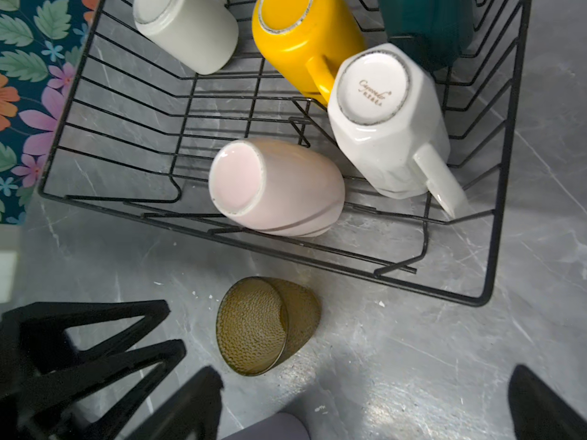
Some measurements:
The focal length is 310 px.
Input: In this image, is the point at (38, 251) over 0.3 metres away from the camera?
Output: Yes.
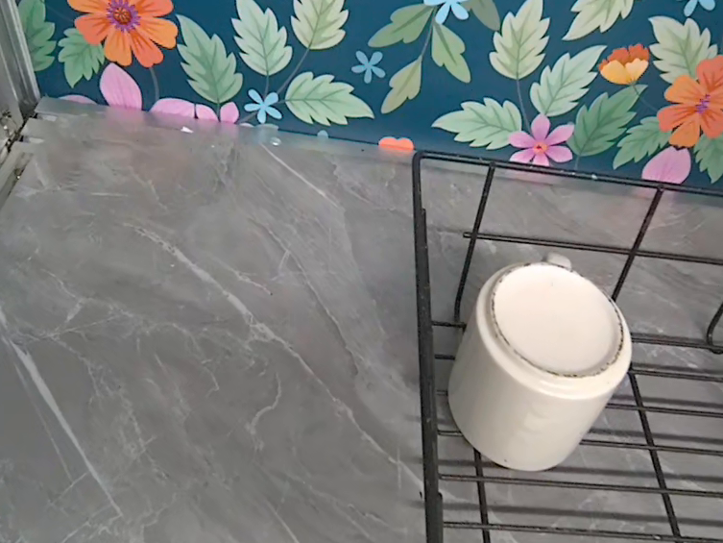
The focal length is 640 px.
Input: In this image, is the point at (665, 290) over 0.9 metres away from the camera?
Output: No.
